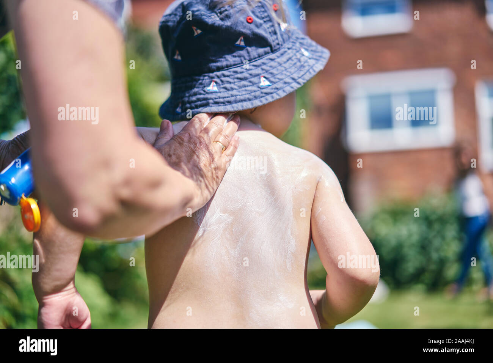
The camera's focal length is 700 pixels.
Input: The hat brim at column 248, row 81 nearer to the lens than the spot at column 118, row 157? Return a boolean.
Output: false
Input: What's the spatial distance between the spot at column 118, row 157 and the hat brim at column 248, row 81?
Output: 37.6 cm
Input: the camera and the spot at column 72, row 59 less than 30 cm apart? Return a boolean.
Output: false
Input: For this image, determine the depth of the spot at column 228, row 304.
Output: 94.8 cm
